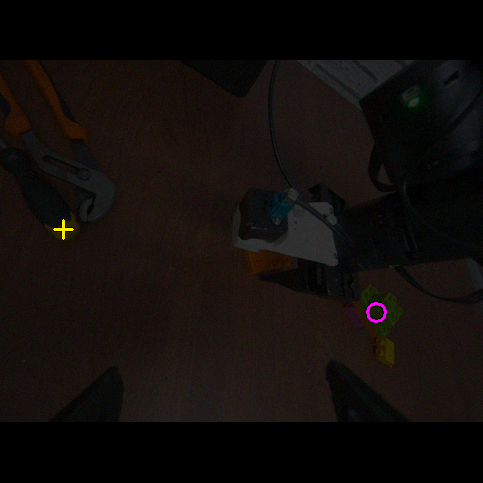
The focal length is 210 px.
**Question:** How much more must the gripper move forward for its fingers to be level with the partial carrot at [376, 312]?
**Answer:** 0.181 m

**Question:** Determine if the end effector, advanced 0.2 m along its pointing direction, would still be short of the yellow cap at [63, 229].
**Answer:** no

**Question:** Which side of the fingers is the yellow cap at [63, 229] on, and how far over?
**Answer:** left by 0.142 m

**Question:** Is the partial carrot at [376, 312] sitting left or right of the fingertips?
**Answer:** right

